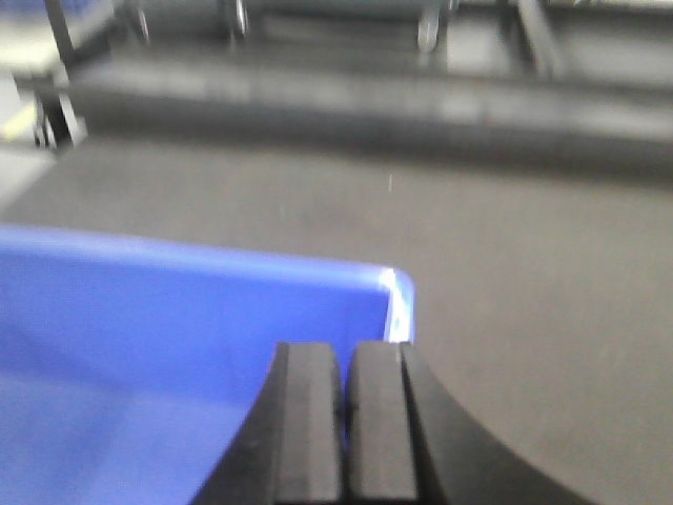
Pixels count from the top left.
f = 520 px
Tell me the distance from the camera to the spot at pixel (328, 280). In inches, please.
15.9
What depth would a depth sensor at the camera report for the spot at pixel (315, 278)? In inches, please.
15.9
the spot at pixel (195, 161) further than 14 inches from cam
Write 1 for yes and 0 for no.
1
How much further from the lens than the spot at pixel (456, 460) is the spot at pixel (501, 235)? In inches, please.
25.6
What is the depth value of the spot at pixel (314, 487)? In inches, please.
2.8
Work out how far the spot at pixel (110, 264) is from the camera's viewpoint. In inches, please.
16.9
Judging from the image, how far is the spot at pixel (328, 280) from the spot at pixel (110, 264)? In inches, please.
7.1
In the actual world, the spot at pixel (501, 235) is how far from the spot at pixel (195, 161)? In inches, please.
19.6
